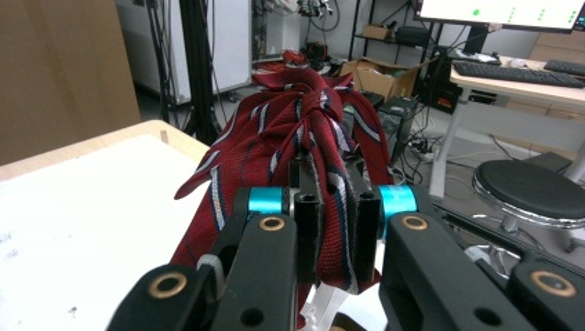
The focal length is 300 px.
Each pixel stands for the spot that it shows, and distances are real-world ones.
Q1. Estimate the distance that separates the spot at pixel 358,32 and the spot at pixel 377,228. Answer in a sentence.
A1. Taking depth into account, the spot at pixel 358,32 and the spot at pixel 377,228 are 3.28 m apart.

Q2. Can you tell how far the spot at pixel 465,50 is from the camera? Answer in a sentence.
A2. As far as I can tell, the spot at pixel 465,50 is 1.42 m from the camera.

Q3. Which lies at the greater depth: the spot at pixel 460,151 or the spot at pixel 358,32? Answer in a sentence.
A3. Looking at the spot at pixel 460,151 and the spot at pixel 358,32, the one further back is the spot at pixel 358,32.

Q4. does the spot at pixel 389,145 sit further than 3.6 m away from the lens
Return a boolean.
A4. false

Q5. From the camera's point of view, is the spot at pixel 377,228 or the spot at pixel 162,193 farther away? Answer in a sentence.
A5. In this photo, of the spot at pixel 162,193 and the spot at pixel 377,228, the more distant one is the spot at pixel 162,193.

